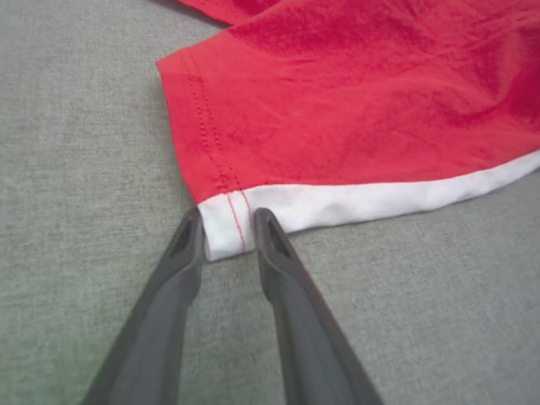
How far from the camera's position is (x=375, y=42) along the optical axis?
0.579 feet

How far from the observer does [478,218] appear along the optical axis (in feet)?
0.561

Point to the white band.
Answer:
(391, 196)

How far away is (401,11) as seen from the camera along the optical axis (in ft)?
0.581

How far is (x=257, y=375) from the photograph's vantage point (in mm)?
91

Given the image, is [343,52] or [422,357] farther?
[343,52]

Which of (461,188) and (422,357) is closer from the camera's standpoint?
(422,357)

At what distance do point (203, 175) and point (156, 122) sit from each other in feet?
0.119

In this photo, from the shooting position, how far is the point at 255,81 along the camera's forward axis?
0.143 meters

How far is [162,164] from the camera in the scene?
0.370ft

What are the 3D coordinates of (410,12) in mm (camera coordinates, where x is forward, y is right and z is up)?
(180, 86, 117)

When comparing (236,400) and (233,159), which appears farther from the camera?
(233,159)

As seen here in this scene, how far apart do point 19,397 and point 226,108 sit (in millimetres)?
122

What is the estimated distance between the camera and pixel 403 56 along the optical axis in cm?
18.2

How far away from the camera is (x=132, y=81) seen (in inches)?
5.08

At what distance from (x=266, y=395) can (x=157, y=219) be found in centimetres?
6.8

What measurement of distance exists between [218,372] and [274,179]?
73mm

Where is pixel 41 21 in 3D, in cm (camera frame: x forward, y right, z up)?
(13.4, -12.2, 9.7)
